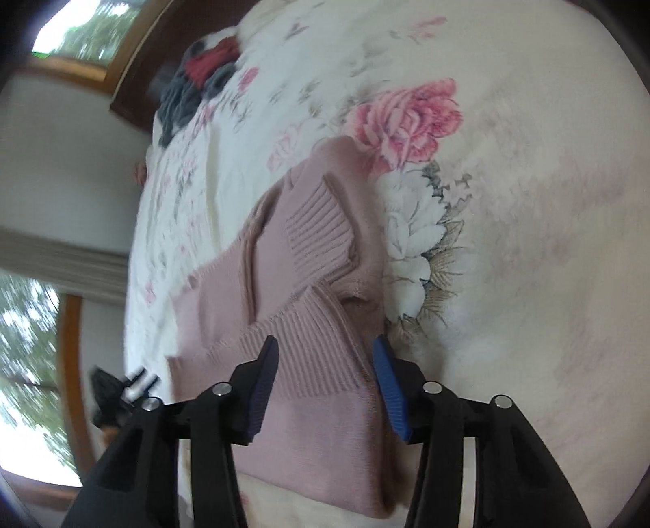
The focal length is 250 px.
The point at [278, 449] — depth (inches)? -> It's about 7.8 in away.
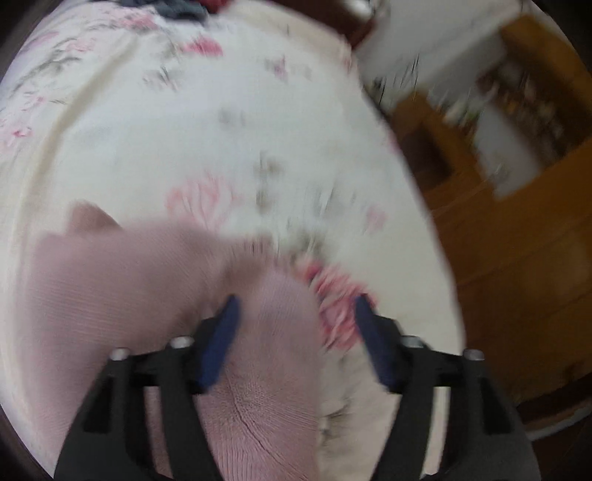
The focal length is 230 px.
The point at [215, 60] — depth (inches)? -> It's about 12.9 in away.
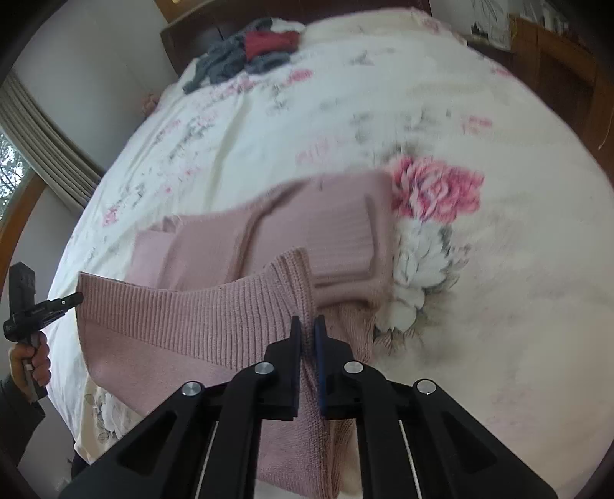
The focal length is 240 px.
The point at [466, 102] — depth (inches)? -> It's about 11.0 in away.
